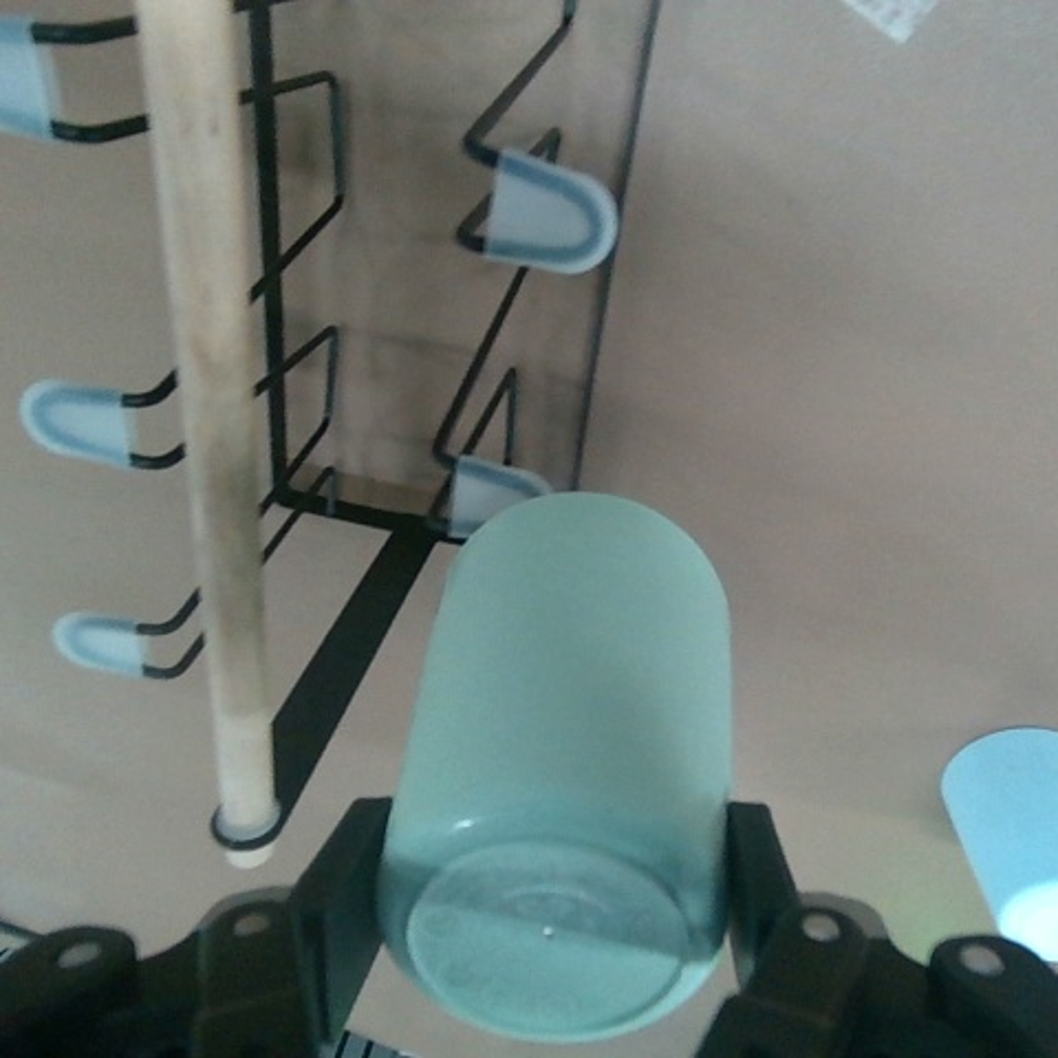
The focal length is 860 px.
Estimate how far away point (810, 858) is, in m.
0.478
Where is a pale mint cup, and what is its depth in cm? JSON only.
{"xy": [571, 704], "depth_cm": 13.5}
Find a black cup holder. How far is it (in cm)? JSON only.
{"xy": [364, 642], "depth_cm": 30.6}
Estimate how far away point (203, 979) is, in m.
0.103
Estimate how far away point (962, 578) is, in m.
0.373
